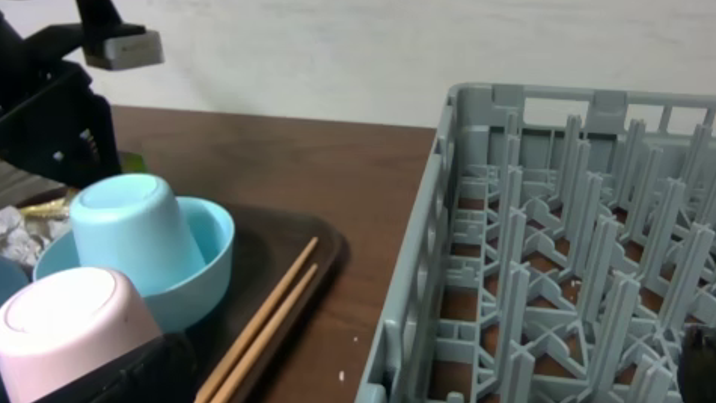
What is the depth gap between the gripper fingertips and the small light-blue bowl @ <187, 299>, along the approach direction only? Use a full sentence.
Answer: In the pointing direction, the distance still to close between the jaws and the small light-blue bowl @ <187, 299> is 17.1 cm.
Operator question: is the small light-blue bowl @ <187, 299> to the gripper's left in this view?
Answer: Yes.
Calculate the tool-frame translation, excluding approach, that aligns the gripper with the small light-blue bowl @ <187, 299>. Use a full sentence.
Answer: To line the gripper up with the small light-blue bowl @ <187, 299> in its own frame, it should move 14.7 cm to the left and 11.2 cm down.
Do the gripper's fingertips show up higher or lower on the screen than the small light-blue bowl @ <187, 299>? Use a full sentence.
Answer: The gripper's fingertips are lower in the camera image.
